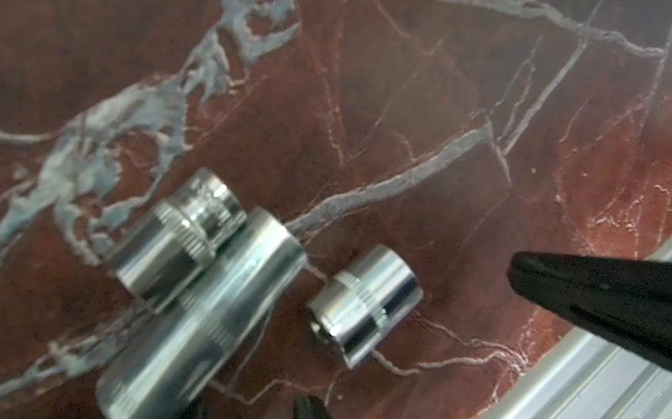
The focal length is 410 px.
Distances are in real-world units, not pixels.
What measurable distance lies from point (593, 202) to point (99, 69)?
179 millimetres

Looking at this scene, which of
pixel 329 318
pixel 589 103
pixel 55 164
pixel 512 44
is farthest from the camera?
pixel 589 103

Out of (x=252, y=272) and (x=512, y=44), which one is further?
(x=512, y=44)

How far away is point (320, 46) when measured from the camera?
10.1 cm

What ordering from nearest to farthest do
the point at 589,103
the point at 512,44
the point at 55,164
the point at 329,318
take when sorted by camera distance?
the point at 55,164, the point at 329,318, the point at 512,44, the point at 589,103

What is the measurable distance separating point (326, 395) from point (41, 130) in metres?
0.096

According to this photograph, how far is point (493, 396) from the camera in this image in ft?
0.541

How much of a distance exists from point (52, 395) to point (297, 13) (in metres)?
0.095

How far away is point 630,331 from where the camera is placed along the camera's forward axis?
0.377ft

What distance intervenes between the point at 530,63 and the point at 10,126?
0.148m

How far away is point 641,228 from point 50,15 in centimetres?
22.8

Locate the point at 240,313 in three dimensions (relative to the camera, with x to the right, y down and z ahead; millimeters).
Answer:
(-20, 20, 83)

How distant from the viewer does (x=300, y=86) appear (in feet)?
0.326

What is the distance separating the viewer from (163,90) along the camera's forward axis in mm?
80

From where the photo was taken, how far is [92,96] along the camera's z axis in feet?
0.238

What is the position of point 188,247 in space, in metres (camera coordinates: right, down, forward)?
(-0.029, 0.007, 0.078)

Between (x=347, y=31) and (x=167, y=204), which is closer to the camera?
(x=167, y=204)

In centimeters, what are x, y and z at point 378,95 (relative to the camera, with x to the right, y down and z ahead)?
(1.0, -2.9, 11.3)

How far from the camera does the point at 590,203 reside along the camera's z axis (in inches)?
7.08

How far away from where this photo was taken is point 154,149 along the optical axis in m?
0.081

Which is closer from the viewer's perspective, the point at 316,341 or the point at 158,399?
the point at 158,399

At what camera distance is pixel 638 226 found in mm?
203

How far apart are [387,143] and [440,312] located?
55mm
